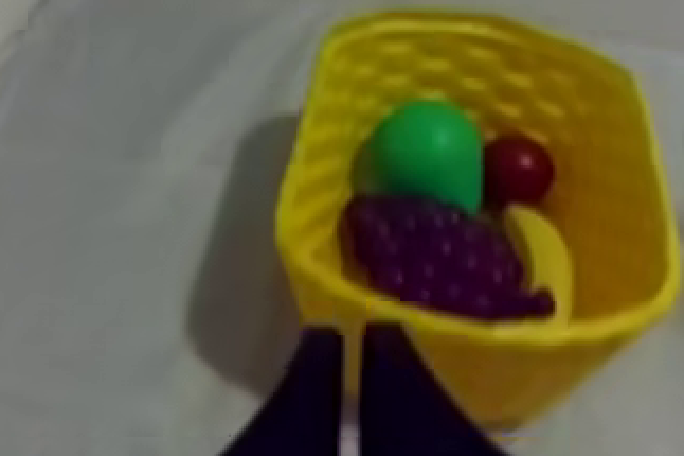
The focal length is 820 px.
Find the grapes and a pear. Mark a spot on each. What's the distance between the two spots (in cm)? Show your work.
Grapes: at (437, 257), depth ≈ 40.9 cm
Pear: at (422, 155), depth ≈ 47.2 cm
Offset in the image plane ≈ 5.2 cm
Depth offset = 47.2 − 40.9 = 6.3 cm
Total distance = √(offset in the image plane² + depth offset²) = √(5.2² + 6.3²) = 8.2 cm
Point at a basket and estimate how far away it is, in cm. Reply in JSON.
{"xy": [587, 355], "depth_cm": 36.0}
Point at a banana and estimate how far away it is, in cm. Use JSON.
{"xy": [543, 251], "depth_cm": 47.0}
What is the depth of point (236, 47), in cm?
66.3
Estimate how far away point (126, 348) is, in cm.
44.9
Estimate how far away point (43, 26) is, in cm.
69.1
